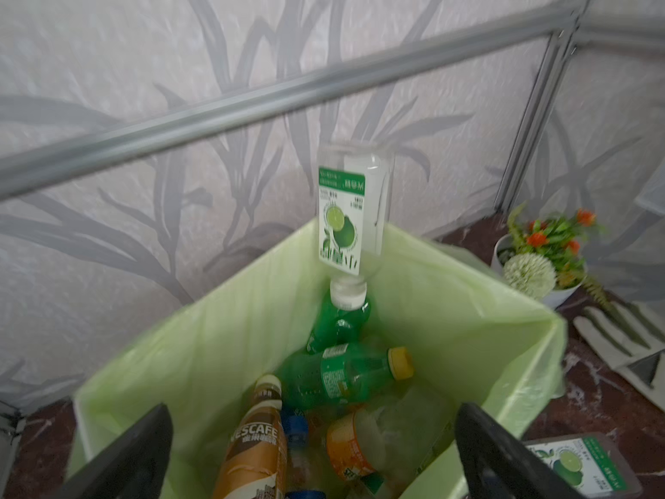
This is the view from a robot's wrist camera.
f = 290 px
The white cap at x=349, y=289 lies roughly 24.3 cm from the fingertips.
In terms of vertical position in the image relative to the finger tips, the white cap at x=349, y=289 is further up.
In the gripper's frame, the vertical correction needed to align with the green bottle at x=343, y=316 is 12.8 cm down.
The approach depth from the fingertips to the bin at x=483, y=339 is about 12.6 cm.
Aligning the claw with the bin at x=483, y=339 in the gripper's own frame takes 14.5 cm right and 8.0 cm down.
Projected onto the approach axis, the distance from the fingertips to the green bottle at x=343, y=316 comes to 22.0 cm.
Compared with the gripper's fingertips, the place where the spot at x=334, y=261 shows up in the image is higher.
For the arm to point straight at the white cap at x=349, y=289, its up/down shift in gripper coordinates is 9.3 cm down.
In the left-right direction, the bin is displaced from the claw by 14.5 cm right.
